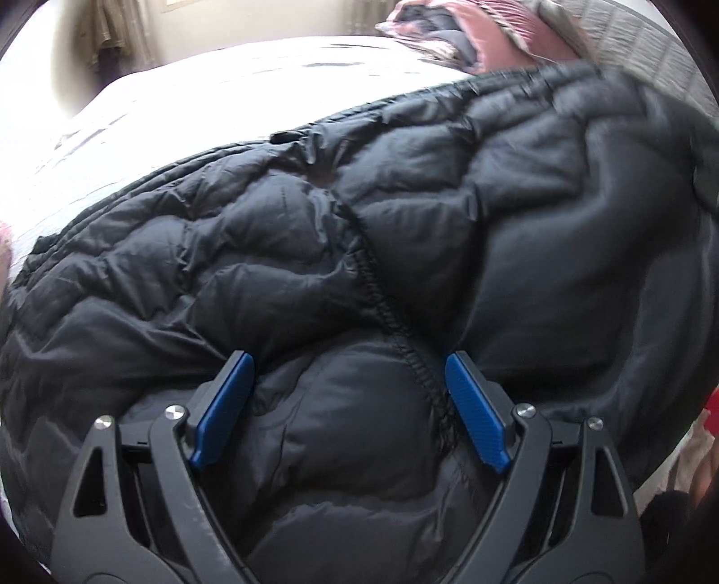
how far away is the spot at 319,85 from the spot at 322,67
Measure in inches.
I'd say 7.0 inches.
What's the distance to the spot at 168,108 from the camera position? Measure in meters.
Around 0.414 meters.
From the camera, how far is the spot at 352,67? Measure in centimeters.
That's 55.3 centimeters.
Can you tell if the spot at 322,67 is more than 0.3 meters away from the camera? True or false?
True.
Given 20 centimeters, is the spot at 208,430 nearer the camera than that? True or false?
True.
